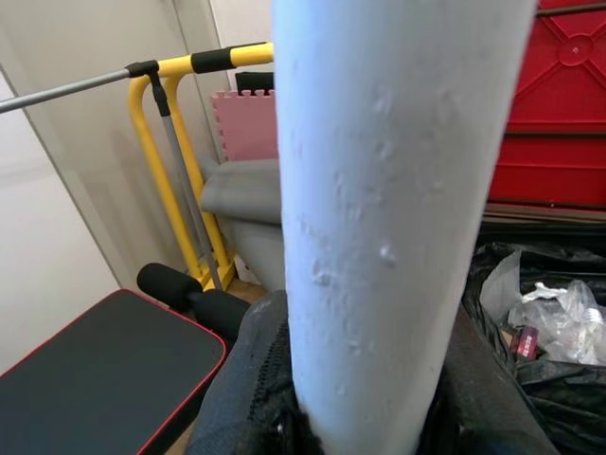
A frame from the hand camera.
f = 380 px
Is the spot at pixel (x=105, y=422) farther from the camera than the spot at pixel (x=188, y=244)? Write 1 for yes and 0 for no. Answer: 0
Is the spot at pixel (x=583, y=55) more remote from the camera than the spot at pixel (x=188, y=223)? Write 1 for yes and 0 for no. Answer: 0
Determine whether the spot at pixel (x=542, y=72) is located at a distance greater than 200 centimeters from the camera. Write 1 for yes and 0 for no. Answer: 0
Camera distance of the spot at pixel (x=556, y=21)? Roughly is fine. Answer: Along the camera's viewing axis, the spot at pixel (x=556, y=21) is 83 centimeters out.
